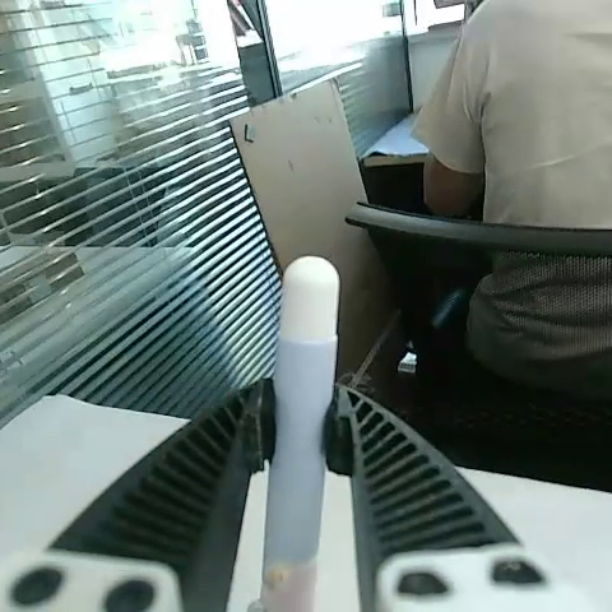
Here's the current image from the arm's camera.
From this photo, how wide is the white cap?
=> 1.3cm
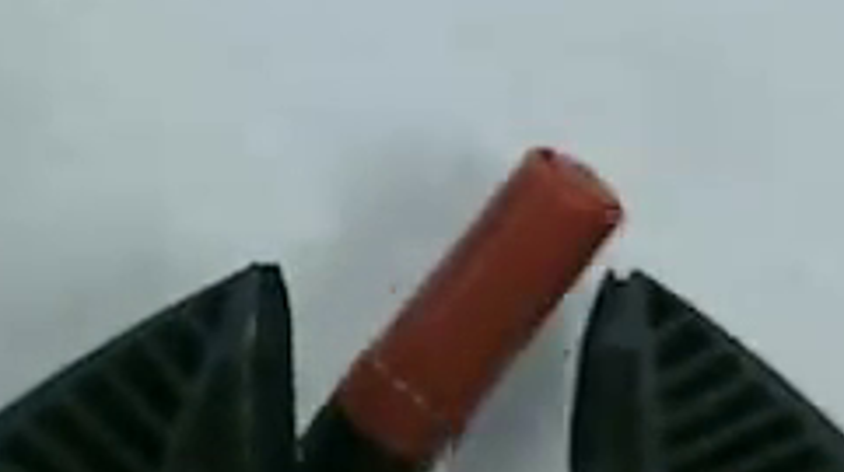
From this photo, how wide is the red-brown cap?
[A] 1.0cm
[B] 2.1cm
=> [A] 1.0cm
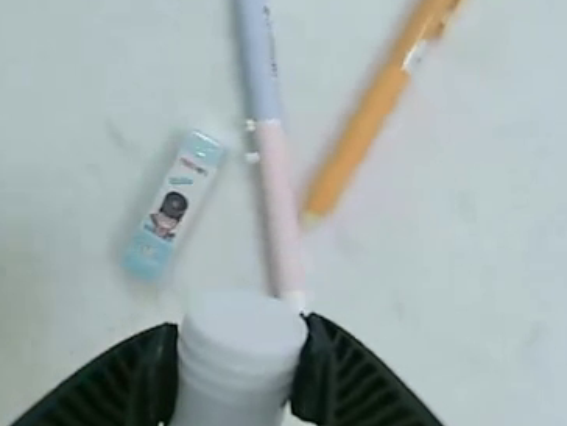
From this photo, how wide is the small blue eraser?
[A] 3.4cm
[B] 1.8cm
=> [B] 1.8cm
